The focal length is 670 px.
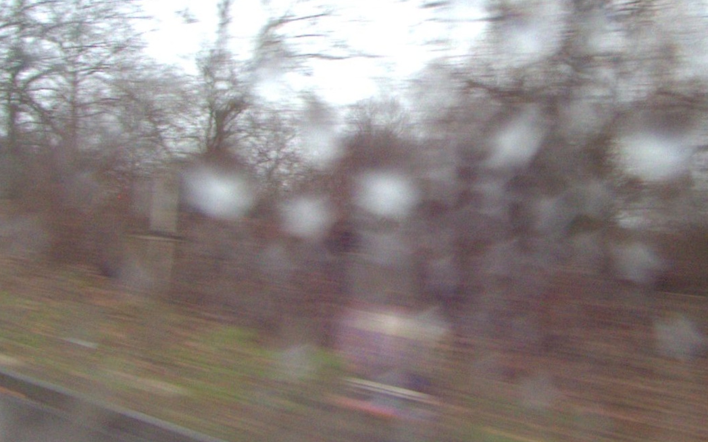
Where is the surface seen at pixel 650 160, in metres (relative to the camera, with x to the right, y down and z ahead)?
(4.11, -0.81, 9.16)

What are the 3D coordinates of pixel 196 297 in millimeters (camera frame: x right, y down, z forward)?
(-2677, 1261, 11491)

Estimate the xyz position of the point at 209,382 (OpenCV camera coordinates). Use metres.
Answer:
(-1.60, 1.73, 7.36)

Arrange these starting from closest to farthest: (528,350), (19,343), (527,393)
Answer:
(527,393)
(528,350)
(19,343)

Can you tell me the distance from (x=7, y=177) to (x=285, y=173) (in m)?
16.8

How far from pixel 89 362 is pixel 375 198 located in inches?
194

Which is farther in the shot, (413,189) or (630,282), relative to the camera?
(413,189)

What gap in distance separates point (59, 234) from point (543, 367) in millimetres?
10937

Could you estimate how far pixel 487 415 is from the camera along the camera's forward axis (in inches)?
263

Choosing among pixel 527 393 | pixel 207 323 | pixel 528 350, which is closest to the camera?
pixel 527 393

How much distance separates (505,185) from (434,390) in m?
4.18

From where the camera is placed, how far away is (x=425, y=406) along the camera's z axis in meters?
6.94

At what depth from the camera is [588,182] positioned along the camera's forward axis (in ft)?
34.4

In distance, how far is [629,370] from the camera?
741 centimetres

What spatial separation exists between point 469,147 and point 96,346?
611 centimetres

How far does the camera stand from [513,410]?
6.95m

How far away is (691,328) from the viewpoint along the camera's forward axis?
26.5ft

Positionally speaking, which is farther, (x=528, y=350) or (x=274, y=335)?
(x=274, y=335)

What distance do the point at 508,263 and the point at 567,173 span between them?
1.65 meters

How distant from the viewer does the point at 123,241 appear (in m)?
13.3

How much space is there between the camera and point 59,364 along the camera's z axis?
24.7 feet

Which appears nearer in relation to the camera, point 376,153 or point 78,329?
point 78,329

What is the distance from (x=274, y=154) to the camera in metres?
14.7
